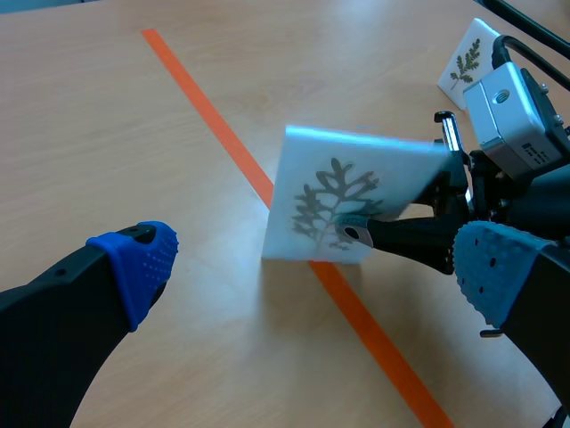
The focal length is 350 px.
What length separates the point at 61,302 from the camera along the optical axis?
0.070 meters

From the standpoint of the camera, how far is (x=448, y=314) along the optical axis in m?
0.287

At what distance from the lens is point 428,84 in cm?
44.7

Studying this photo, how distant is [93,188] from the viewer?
0.310 metres

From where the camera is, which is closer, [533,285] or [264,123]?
[533,285]

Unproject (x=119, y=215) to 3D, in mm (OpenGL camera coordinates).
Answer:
(-145, 5, -300)

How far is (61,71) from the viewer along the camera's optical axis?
38.2 centimetres

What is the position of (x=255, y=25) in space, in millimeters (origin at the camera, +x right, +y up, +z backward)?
(-44, 264, -470)

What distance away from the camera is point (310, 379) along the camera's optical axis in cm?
25.0

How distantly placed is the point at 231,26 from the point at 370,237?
1.239 feet

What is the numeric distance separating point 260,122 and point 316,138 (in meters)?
0.205

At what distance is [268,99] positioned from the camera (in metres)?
0.396

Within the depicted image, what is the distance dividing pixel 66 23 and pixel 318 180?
0.420 metres

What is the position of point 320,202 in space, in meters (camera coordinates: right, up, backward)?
(0.021, 0.012, -0.232)

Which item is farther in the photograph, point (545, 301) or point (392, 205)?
point (392, 205)

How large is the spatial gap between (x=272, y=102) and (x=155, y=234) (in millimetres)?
326

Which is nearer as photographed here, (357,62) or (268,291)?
(268,291)

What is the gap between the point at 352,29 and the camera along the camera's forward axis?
0.492m

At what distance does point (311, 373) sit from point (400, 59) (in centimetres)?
41.4

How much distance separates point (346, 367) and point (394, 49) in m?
0.422

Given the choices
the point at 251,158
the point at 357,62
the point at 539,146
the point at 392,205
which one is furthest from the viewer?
the point at 357,62

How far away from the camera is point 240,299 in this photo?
27.4 centimetres

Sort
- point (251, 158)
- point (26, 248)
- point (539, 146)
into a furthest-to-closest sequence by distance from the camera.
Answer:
point (251, 158)
point (26, 248)
point (539, 146)
